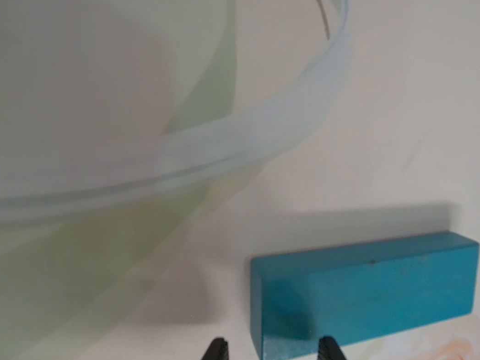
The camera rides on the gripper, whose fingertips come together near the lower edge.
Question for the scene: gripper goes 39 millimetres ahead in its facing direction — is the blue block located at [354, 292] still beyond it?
no
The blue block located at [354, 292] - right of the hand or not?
yes
